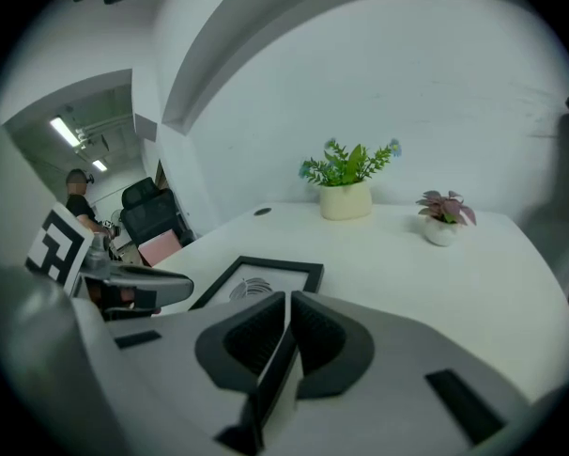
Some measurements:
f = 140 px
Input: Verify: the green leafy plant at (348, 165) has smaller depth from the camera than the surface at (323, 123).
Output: yes
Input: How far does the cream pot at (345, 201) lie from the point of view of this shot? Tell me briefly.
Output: Around 284 mm.
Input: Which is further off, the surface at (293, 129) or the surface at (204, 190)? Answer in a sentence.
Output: It's the surface at (204, 190).
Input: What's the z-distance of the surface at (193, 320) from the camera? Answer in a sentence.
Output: The surface at (193, 320) sits about 60 mm away.
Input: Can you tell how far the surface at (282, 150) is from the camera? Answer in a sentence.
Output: The depth is 445 mm.
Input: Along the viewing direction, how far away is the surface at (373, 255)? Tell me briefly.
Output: About 193 mm.
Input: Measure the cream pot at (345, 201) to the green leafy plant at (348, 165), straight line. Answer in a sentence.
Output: I get 79 mm.
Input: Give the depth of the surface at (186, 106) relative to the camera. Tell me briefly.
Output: Depth: 635 mm.
